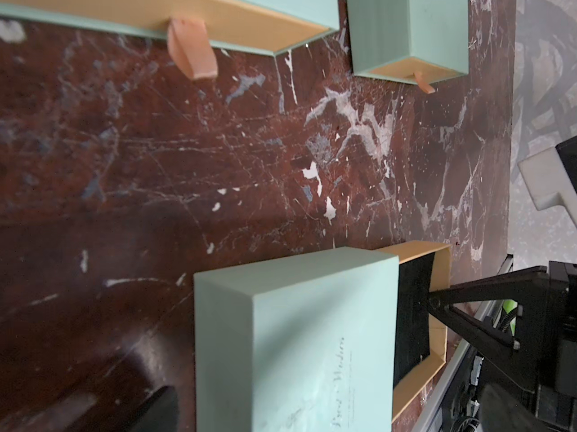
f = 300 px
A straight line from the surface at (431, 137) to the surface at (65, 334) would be 265 millimeters long.
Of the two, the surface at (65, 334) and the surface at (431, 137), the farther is the surface at (431, 137).
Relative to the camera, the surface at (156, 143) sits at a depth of 105 millimeters.
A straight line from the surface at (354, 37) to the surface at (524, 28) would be 549 millimeters long.
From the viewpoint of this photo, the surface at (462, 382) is 334 millimeters away.
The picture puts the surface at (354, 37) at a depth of 164 millimeters.
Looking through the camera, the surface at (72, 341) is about 92 millimeters away.
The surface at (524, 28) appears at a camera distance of 494 millimeters.
